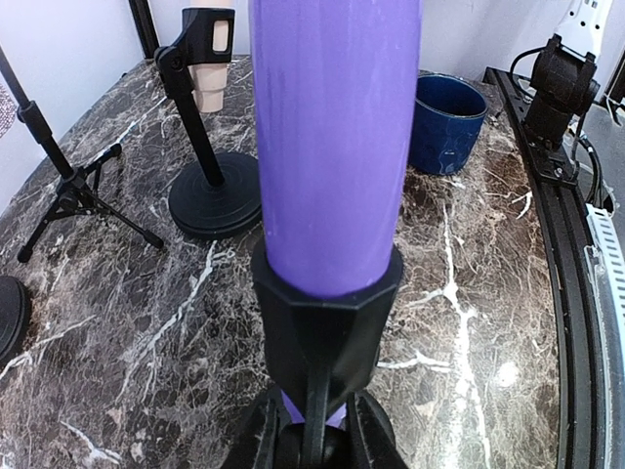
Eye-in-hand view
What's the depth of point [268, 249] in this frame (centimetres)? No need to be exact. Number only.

8

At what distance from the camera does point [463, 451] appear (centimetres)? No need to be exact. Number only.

19

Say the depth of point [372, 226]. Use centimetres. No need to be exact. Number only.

7

